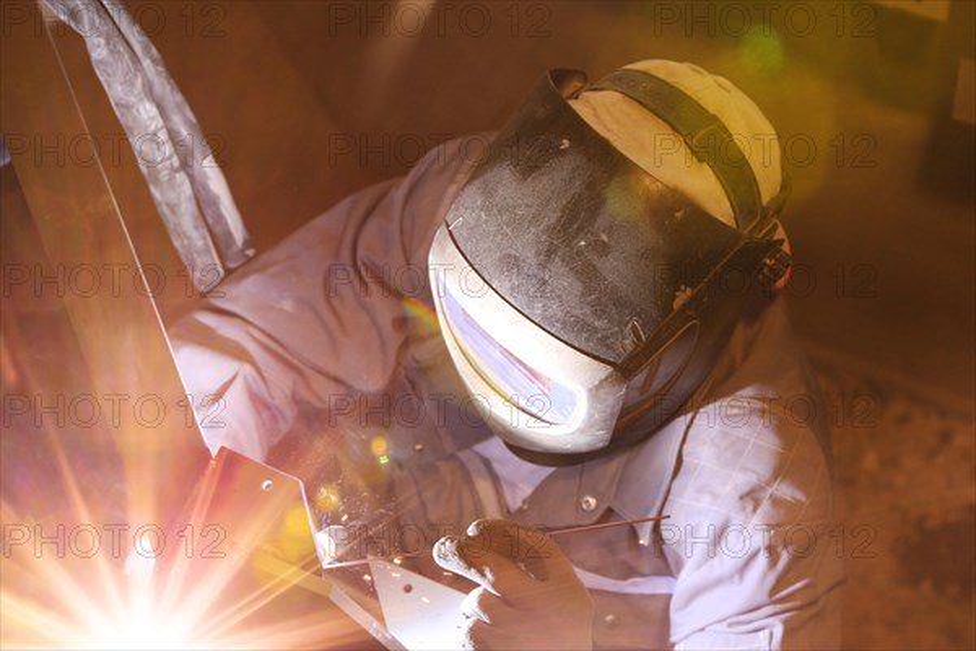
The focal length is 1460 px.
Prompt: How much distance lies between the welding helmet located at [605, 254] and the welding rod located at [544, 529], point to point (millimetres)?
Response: 244 millimetres.

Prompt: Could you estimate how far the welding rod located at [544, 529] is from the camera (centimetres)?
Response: 119.7 centimetres.

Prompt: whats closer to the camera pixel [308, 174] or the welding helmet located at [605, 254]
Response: The welding helmet located at [605, 254].

